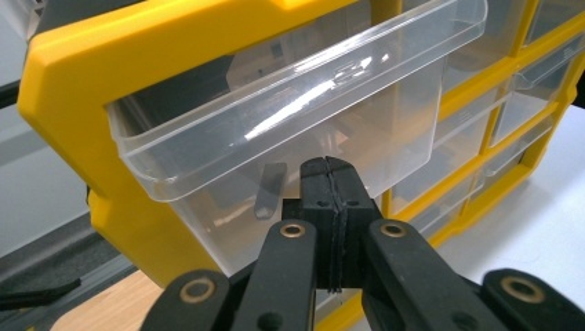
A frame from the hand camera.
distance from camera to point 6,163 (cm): 101.8
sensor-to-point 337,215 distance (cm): 8.2
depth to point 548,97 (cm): 29.6
